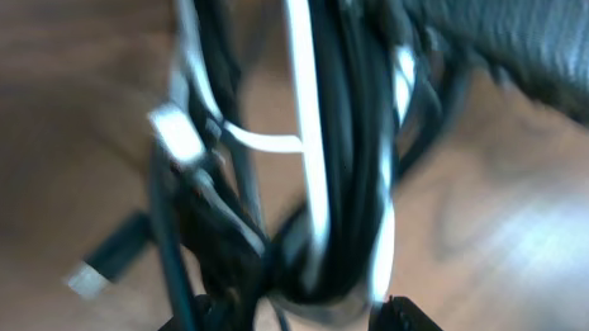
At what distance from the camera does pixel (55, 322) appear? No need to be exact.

Around 18 cm

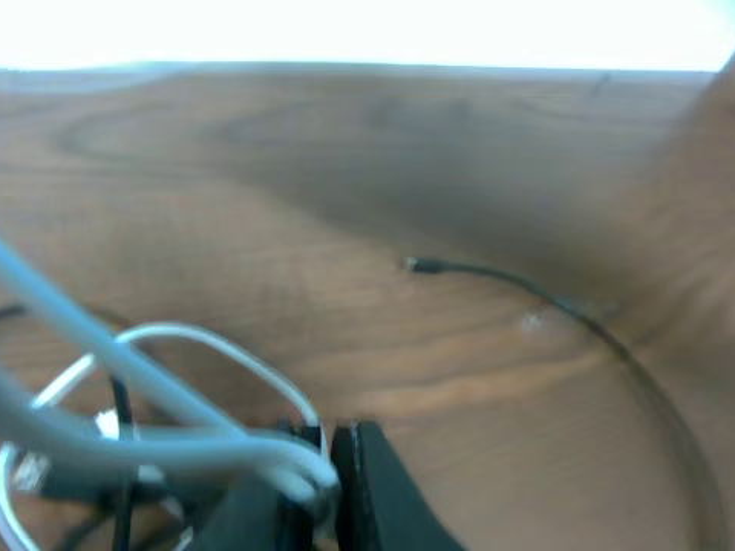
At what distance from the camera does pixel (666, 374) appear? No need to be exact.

Around 32 cm

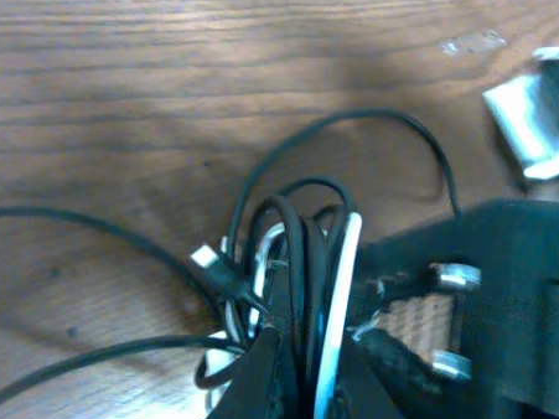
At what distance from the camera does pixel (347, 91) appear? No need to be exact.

Around 27 cm

